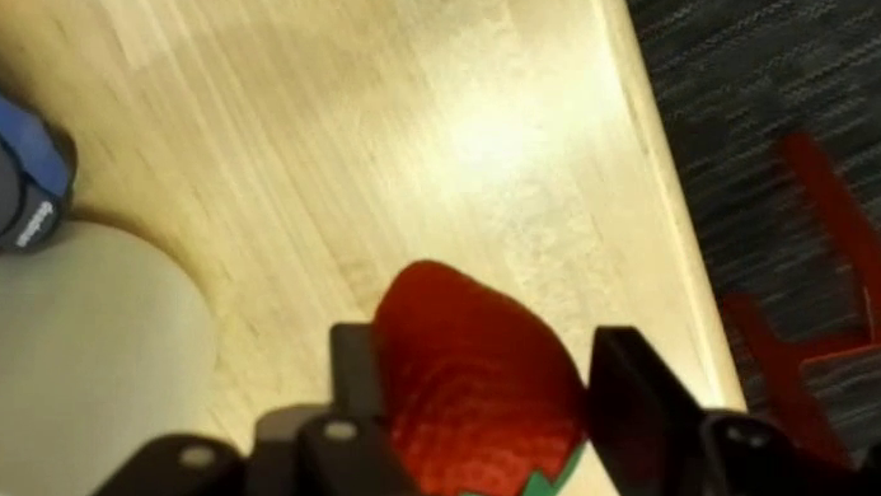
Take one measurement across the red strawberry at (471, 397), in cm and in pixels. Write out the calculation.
Physical span: about 4.4 cm
Endpoints: (373, 322), (567, 471)
Apparent span = sqrt((567 - 373)^2 + (471 - 322)^2) = 245 px
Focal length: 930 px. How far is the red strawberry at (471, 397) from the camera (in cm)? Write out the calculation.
Distance = focal length * physical span / apparent span = 930 * 4.4 / 245 = 16.7 cm
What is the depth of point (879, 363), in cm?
159.4
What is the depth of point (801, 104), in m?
1.299
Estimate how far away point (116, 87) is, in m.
0.271
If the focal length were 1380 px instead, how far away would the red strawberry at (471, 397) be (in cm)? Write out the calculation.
Distance = focal length * physical span / apparent span = 1380 * 4.4 / 245 = 24.8 cm
